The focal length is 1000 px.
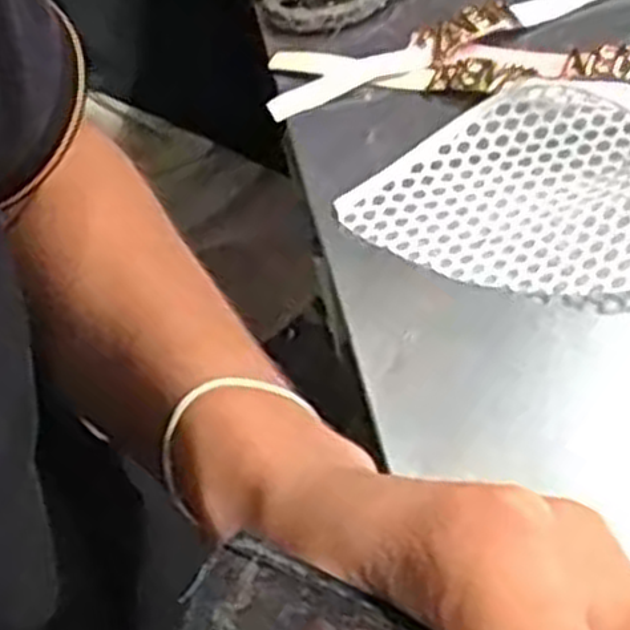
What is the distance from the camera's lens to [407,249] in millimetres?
515

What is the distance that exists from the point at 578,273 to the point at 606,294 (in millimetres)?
17

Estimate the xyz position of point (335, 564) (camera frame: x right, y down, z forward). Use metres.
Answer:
(0.004, 0.048, 0.189)

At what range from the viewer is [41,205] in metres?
0.33

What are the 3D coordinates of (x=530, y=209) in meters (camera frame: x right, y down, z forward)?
(0.112, -0.054, 0.513)

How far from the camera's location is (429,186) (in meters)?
0.53

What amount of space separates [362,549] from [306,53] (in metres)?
0.48

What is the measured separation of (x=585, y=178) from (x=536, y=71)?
95mm

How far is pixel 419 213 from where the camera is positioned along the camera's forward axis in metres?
0.53

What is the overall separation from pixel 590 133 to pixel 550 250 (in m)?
0.08

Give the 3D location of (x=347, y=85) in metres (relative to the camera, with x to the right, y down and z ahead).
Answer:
(0.021, -0.137, 0.612)

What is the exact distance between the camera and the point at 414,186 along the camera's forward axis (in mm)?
534

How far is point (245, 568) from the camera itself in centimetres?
18.2

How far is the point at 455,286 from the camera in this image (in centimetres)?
49.2

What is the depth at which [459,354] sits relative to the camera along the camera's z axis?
0.47 m

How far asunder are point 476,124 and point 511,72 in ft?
0.20

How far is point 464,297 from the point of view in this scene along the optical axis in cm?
48.4
